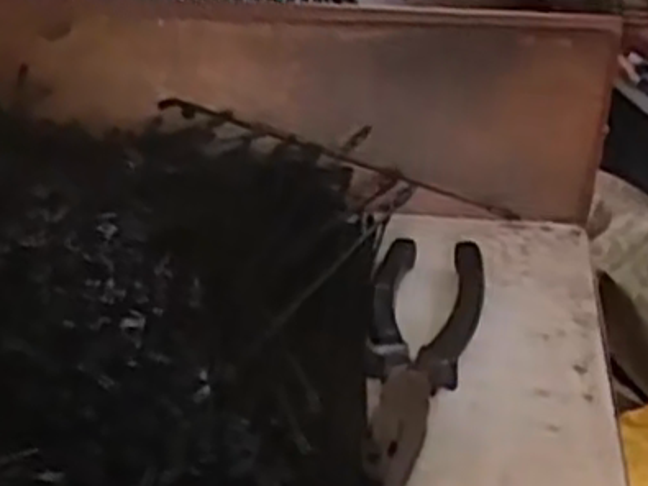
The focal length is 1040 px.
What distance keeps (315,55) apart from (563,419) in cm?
22.5

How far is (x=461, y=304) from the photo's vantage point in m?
0.50

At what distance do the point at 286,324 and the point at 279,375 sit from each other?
30 millimetres

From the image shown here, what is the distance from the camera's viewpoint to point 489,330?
19.76 inches

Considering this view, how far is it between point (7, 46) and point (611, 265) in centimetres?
54.3

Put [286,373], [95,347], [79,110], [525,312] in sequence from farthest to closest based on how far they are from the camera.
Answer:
1. [79,110]
2. [525,312]
3. [286,373]
4. [95,347]

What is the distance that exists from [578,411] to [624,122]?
0.54 m

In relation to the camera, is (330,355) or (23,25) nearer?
(330,355)

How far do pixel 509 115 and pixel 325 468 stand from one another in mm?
230

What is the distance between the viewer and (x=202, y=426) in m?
0.39

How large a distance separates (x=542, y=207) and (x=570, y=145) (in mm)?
50

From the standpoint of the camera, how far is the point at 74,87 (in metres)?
0.57

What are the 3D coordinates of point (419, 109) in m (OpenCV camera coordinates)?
(0.050, -0.071, 0.549)

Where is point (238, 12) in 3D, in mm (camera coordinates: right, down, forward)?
(-45, -122, 546)

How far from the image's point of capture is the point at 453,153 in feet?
1.86

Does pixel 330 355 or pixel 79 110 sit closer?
pixel 330 355

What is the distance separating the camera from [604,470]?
423 millimetres

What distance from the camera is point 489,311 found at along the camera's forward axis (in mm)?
517

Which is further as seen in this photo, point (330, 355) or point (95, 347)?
point (330, 355)

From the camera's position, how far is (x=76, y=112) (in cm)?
57.7

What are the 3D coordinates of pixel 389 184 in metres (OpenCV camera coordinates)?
(0.035, -0.031, 0.550)

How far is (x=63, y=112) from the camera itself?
0.57m

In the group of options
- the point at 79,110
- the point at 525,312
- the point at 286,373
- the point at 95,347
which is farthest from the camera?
the point at 79,110
